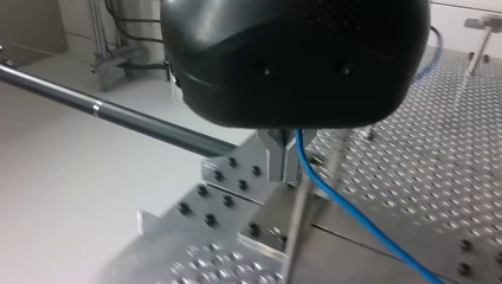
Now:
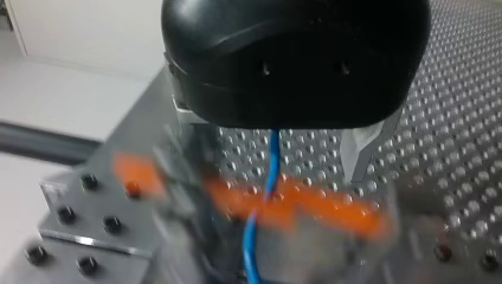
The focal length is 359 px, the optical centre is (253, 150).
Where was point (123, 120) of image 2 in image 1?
[254, 133]
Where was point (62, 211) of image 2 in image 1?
[217, 172]
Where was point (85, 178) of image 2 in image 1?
[231, 158]
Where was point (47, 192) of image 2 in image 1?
[205, 167]
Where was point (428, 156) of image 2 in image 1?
[481, 187]
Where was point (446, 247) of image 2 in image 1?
[473, 241]
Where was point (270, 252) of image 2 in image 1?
[337, 218]
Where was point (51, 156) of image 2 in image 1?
[206, 152]
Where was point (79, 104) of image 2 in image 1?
hidden
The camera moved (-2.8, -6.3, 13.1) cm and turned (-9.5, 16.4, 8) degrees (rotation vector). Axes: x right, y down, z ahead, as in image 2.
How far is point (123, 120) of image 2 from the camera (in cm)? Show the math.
Match in image 1: (254, 133)
Lens distortion: small
With the camera's turn undone = (254, 133) rotated by (9.5, -16.4, -8) degrees = (140, 78)
Parallax in y = 78 - 120 = -42 px
Pixels from centre = 78 - 150 = -72 px
Depth = (focal length * move down - pixels from centre * move ahead) / parallax = (359 * (-6.3) - (-72) * 13.1) / (-42) = (-2261.7 - (-943.2)) / (-42) = -1318.5 / (-42) = 31.4 cm
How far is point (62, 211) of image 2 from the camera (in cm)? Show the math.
Match in image 1: (217, 172)
Lens distortion: small
With the camera's turn undone = (217, 172) rotated by (9.5, -16.4, -8) degrees = (106, 124)
Parallax in y = 124 - 211 = -87 px
Pixels from centre = 124 - 150 = -26 px
Depth = (focal length * move down - pixels from centre * move ahead) / parallax = (359 * (-6.3) - (-26) * 13.1) / (-87) = (-2261.7 - (-340.6)) / (-87) = -1921.1 / (-87) = 22.1 cm
